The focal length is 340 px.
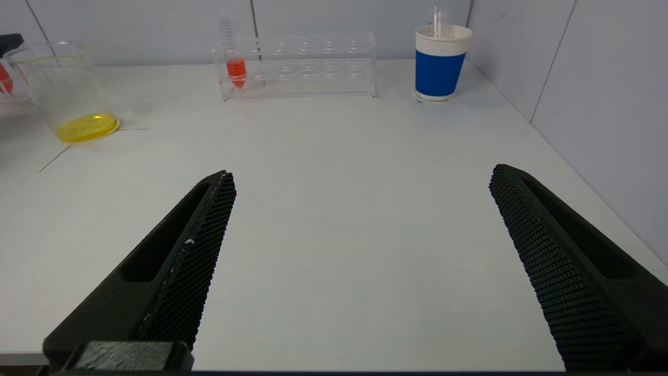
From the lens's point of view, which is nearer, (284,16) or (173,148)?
(173,148)

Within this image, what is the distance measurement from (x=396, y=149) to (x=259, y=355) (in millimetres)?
272

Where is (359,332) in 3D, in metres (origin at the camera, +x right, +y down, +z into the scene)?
(0.015, 0.093, 0.226)

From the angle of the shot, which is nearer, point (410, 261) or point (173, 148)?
point (410, 261)

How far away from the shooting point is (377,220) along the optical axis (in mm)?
310

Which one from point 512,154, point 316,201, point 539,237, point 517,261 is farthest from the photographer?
point 512,154

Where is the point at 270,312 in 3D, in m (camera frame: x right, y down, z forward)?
(-0.047, 0.084, 0.240)

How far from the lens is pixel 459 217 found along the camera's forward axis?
1.022 ft

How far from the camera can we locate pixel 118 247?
0.951 feet

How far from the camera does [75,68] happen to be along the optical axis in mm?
390

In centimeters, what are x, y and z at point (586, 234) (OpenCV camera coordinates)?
(6.4, 1.1, 8.6)

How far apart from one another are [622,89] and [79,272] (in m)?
0.491

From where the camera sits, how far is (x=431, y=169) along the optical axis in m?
0.370

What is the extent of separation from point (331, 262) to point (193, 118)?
0.326m

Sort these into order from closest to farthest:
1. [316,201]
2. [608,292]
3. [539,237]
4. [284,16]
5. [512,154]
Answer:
1. [608,292]
2. [539,237]
3. [316,201]
4. [512,154]
5. [284,16]

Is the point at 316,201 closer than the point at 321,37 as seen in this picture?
Yes

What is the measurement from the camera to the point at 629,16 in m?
0.296

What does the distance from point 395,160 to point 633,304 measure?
1.060 feet

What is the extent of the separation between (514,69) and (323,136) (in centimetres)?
29.6

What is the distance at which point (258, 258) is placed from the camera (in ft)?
0.912

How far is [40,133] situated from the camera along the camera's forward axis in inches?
17.83

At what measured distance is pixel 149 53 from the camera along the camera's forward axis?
0.658 meters

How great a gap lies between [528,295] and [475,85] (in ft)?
1.317
